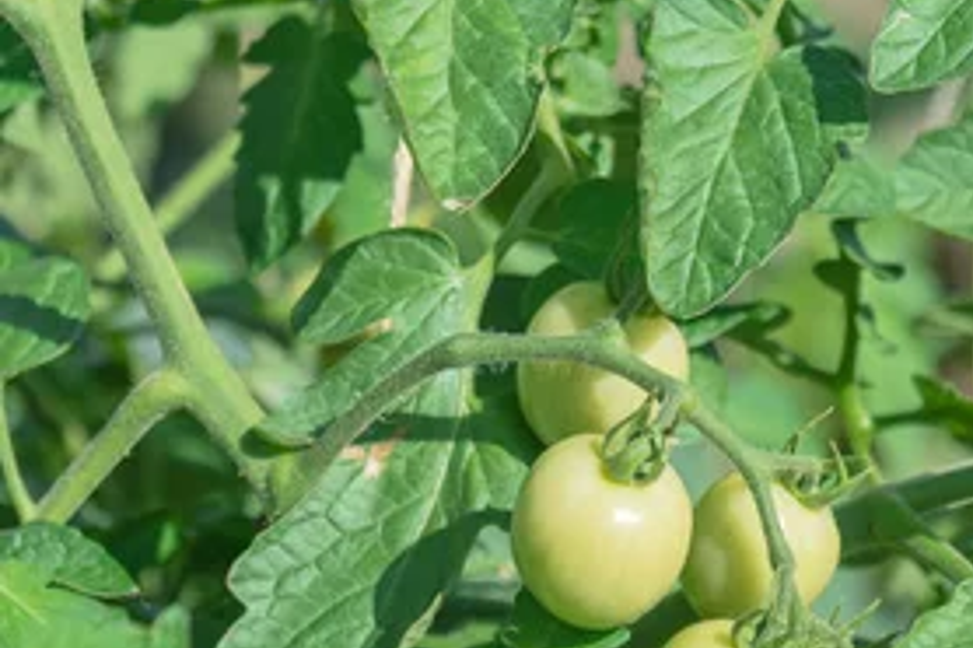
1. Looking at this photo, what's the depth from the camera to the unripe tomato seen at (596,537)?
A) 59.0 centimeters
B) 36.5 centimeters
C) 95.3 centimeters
C) 95.3 centimeters
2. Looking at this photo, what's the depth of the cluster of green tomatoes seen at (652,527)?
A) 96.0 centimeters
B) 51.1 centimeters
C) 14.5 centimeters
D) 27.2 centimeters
A) 96.0 centimeters
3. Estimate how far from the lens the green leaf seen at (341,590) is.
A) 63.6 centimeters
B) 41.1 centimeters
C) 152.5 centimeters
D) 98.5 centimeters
D) 98.5 centimeters
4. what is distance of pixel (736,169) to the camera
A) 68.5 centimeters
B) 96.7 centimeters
B) 96.7 centimeters
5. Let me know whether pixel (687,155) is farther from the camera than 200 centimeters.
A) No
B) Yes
A) No
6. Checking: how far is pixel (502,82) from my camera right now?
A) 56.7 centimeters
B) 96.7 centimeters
B) 96.7 centimeters
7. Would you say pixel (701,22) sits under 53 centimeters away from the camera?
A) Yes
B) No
B) No
